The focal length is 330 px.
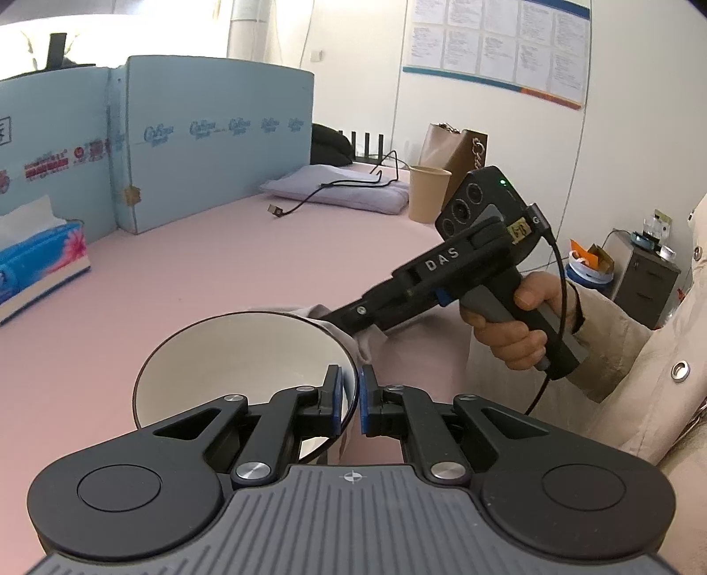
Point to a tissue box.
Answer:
[40, 257]

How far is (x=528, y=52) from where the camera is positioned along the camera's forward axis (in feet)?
4.617

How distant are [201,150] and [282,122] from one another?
0.225 m

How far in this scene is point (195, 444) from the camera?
0.064 m

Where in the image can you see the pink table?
(177, 274)

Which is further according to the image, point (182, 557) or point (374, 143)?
point (374, 143)

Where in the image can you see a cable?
(305,199)

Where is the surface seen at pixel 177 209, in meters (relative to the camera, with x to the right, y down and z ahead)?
(-0.294, -0.147, 0.486)

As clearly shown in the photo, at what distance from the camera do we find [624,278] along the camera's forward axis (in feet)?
4.553

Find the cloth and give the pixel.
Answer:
(371, 343)

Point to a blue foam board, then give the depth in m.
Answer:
(212, 137), 0.492 m

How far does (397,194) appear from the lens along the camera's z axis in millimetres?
600

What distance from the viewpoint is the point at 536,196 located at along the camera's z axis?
179.6 cm

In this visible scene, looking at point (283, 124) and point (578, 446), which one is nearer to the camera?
point (578, 446)

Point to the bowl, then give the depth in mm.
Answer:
(248, 354), 168 mm

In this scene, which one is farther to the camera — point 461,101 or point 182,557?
point 461,101

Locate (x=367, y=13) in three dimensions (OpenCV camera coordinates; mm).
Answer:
(103, -1936, 1630)

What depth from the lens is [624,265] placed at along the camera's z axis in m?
1.394

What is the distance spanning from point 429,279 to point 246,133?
0.538m

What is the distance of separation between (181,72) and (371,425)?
55.7cm

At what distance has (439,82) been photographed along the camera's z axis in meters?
1.726

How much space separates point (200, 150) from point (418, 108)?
5.961ft

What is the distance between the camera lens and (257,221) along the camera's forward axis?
0.503 metres
